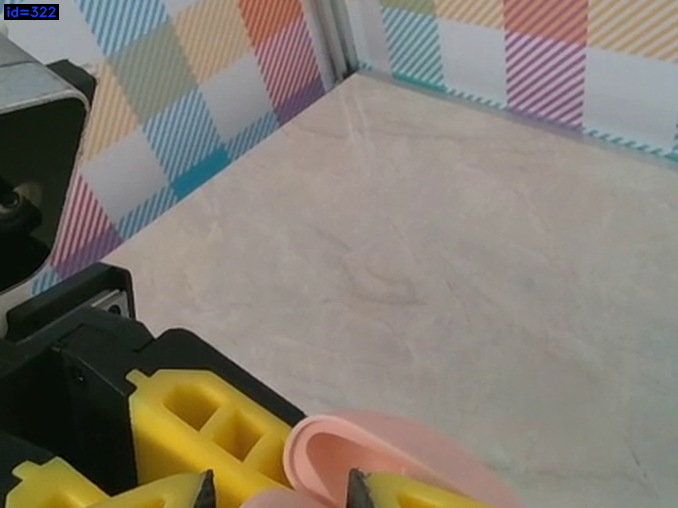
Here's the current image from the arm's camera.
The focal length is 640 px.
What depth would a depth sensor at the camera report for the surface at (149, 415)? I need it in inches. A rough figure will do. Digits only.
5

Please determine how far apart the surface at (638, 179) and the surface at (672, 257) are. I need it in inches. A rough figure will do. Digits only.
4

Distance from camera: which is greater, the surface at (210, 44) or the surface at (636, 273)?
surface at (210, 44)

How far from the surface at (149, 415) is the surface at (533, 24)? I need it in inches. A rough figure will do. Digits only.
24

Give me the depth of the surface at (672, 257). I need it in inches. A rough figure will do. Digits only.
20

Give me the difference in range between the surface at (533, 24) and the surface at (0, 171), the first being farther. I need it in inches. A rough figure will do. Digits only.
21

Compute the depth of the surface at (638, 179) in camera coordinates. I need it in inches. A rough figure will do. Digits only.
23

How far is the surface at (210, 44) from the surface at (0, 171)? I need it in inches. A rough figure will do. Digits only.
27

